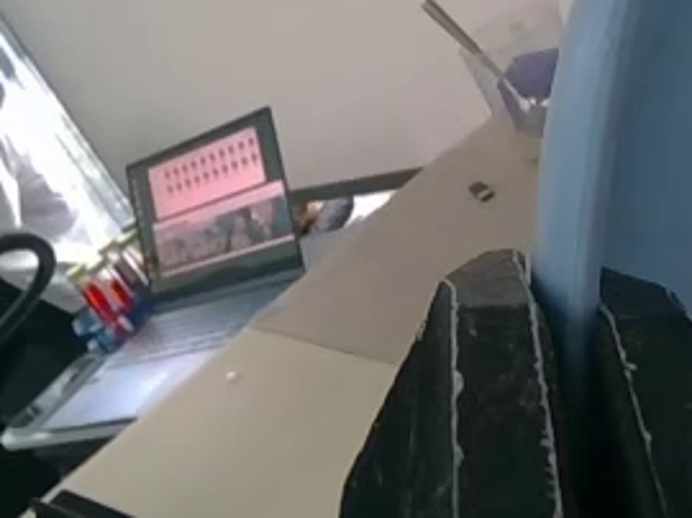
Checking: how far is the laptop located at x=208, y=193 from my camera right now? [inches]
55.1 in

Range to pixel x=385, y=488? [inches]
2.7 in

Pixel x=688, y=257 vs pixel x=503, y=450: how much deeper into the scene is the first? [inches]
1.9 in

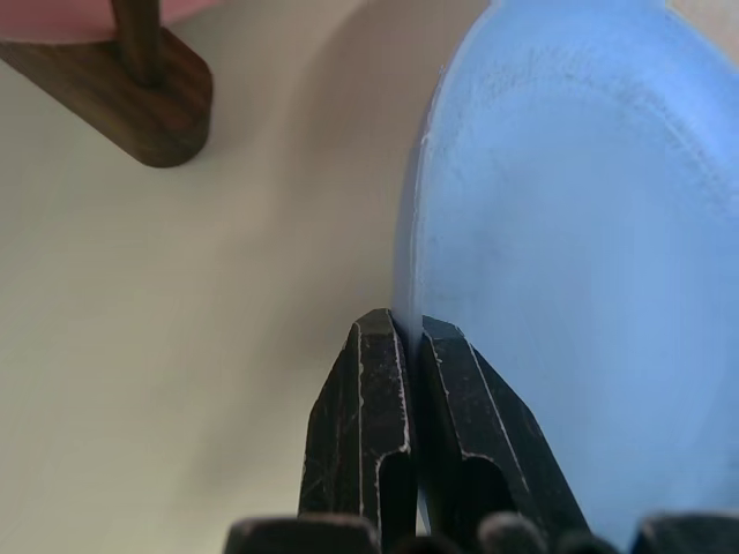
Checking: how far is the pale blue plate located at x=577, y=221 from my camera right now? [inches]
5.6 in

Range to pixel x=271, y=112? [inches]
5.3 in

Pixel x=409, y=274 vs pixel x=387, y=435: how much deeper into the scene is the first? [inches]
0.8 in

